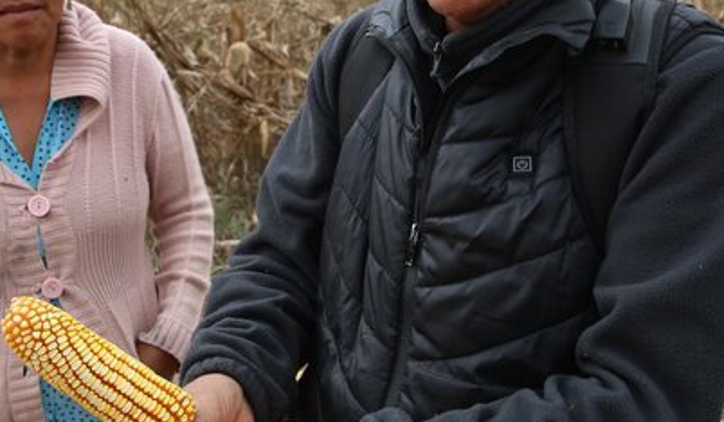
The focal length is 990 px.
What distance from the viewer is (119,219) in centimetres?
216

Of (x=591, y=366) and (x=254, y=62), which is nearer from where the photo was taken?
(x=591, y=366)

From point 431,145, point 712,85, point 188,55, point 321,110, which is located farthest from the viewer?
point 188,55

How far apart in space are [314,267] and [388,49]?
0.36 meters

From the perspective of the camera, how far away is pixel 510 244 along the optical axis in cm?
119

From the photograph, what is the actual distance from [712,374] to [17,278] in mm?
1482

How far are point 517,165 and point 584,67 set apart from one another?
0.14m

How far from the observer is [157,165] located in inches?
91.5

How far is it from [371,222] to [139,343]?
1.07 m

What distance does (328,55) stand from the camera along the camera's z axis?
5.05 feet

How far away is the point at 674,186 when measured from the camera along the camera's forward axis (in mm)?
1081

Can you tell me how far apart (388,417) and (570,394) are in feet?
0.69

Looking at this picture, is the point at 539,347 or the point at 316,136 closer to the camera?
the point at 539,347

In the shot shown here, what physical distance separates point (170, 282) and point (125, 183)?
1.00ft

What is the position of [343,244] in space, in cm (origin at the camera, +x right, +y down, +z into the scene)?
(-3, 5, 142)

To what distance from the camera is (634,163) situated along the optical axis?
3.67 feet

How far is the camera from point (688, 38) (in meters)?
1.14

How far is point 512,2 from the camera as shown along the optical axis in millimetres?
1219

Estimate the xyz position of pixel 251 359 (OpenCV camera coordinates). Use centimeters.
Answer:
(-16, 21, 140)

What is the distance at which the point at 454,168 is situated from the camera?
1.24m

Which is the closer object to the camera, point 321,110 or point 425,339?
point 425,339

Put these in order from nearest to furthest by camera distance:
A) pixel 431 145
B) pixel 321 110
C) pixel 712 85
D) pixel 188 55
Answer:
pixel 712 85 → pixel 431 145 → pixel 321 110 → pixel 188 55

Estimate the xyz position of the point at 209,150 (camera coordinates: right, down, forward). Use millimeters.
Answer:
(-860, -341, 5572)
